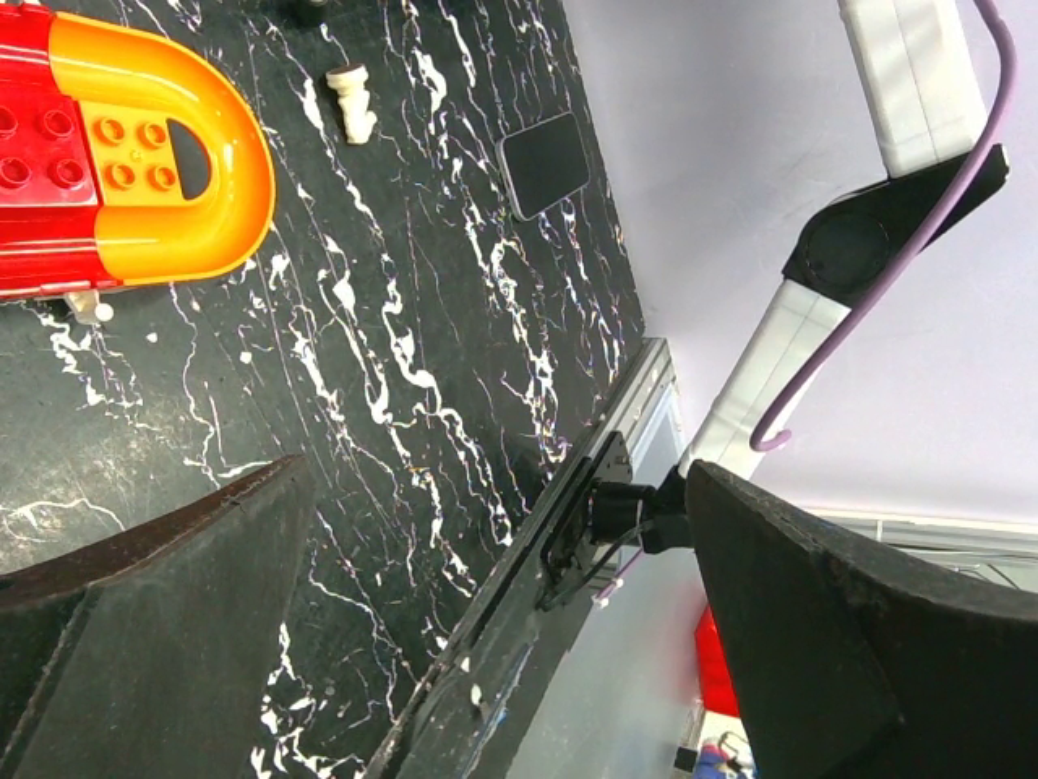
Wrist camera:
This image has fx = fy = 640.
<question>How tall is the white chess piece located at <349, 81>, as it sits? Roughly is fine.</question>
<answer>Approx. 2 centimeters</answer>
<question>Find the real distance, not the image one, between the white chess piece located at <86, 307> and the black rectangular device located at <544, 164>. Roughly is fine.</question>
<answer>Approx. 43 centimeters</answer>
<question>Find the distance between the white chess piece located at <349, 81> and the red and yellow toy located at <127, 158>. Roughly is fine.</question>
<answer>Approx. 17 centimeters</answer>
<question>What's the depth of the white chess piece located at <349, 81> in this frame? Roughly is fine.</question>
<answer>Approx. 37 centimeters</answer>
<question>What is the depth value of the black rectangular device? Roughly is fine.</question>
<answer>Approx. 59 centimeters</answer>
